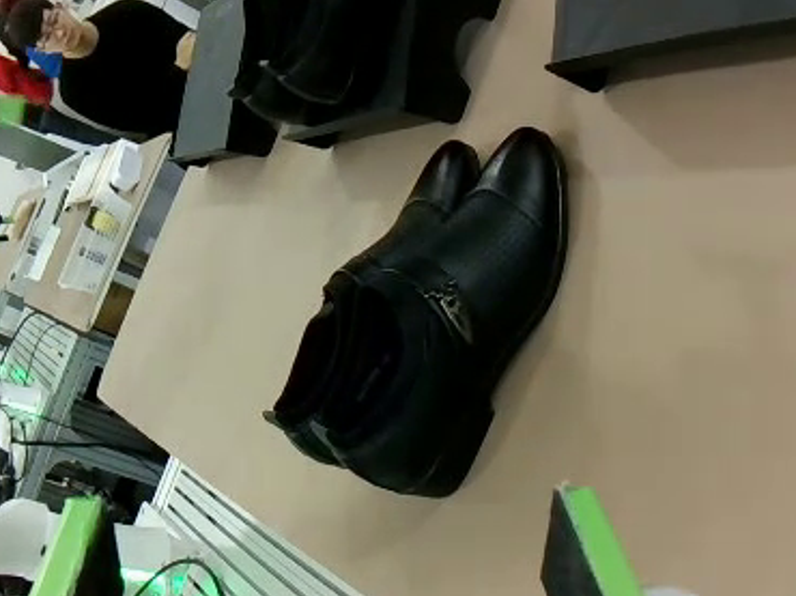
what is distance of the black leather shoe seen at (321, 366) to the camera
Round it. It's roughly 56 cm from the lens.
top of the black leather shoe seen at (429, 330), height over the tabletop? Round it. It reaches 10 cm.
